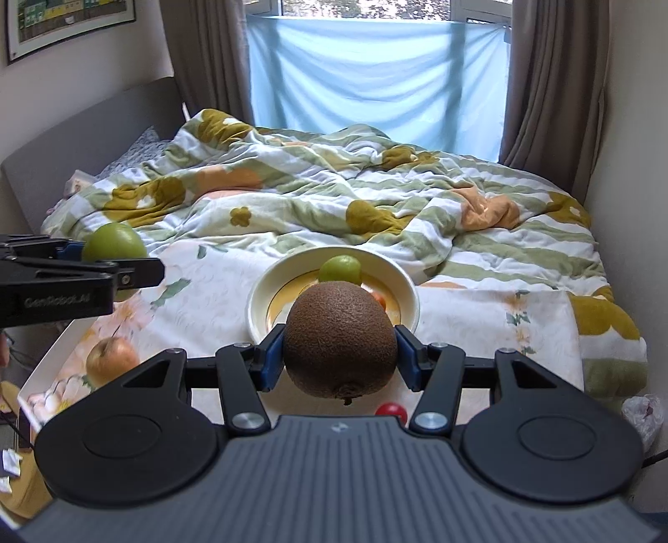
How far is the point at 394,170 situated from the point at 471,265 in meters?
0.51

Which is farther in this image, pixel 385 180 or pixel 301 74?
pixel 301 74

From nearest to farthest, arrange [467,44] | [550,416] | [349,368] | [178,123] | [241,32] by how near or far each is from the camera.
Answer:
[550,416], [349,368], [467,44], [241,32], [178,123]

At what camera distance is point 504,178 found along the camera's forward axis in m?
1.02

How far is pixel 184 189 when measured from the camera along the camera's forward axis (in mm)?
958

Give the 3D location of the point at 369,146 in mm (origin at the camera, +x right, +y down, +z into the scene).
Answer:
(122, -427, 1152)

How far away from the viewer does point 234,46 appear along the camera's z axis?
1173 mm

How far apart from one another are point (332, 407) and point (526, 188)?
102.6cm

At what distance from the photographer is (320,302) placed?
0.383 ft

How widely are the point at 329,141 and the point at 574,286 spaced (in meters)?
1.02

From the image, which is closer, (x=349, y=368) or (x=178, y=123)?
(x=349, y=368)

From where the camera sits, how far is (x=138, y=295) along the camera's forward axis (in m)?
0.40

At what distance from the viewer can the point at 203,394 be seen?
28.6cm

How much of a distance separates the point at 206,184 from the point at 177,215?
14.1 cm

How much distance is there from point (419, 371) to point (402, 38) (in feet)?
4.87

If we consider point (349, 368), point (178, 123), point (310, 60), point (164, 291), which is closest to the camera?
point (349, 368)

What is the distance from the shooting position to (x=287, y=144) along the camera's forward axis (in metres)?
1.10

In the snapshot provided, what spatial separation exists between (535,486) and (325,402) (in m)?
0.28

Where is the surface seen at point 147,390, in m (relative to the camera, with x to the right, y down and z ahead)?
(-0.046, 0.032, 0.060)

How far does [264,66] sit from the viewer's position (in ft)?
4.59

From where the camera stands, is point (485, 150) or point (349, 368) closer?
point (349, 368)

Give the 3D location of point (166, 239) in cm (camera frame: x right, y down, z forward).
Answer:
(-51.1, -5.3, 83.0)

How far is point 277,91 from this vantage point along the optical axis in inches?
58.25
